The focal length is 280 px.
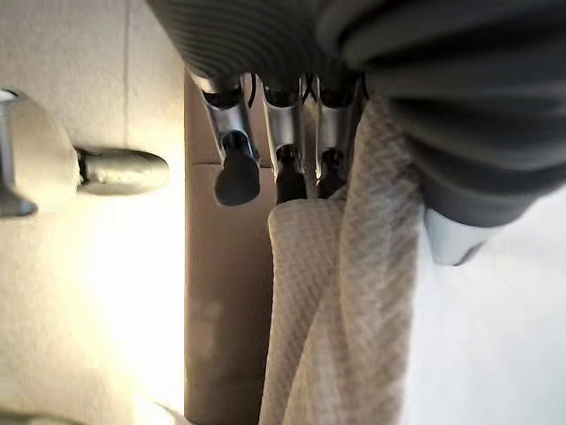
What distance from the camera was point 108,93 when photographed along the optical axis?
22.74 inches

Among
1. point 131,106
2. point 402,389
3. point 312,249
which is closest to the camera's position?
point 402,389

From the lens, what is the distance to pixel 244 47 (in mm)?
68

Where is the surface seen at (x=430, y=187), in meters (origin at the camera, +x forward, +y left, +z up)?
(0.068, -0.034, 0.010)

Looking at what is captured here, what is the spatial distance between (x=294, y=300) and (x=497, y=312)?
8.2 centimetres

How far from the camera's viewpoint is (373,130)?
0.242ft

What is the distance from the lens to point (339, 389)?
71mm

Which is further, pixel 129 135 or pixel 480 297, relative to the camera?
pixel 129 135

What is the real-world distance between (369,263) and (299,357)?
36mm

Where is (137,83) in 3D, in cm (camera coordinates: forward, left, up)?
(59.3, 32.4, 30.9)

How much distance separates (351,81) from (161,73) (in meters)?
0.67

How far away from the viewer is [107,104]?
1.899 feet

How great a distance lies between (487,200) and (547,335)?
0.313ft

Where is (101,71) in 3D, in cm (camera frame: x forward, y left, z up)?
(56.9, 38.6, 32.3)

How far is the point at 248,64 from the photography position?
7.4cm

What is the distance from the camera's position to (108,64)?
1.883ft

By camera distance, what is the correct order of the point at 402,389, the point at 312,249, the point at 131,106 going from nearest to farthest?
the point at 402,389, the point at 312,249, the point at 131,106

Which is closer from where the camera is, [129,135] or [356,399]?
[356,399]

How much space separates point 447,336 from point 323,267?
0.05 metres

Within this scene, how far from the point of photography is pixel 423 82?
4.9cm

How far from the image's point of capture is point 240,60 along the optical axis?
7.3 centimetres

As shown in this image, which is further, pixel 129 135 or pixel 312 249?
pixel 129 135

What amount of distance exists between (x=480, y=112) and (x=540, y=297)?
10.7cm
